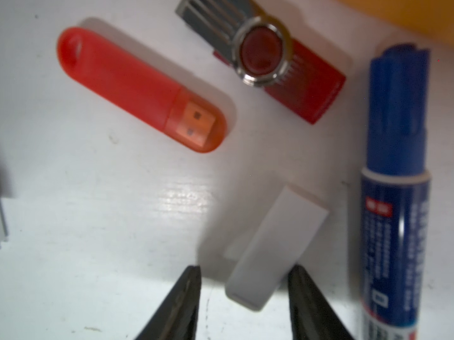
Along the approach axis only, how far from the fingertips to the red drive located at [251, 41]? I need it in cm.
The red drive located at [251, 41]: 1.0 cm.
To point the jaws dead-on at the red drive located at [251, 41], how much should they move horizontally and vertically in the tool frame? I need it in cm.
It's 0.4 cm to the right and 8.8 cm up in the gripper's frame.
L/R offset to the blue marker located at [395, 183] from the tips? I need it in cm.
Probably 4.9 cm to the right.
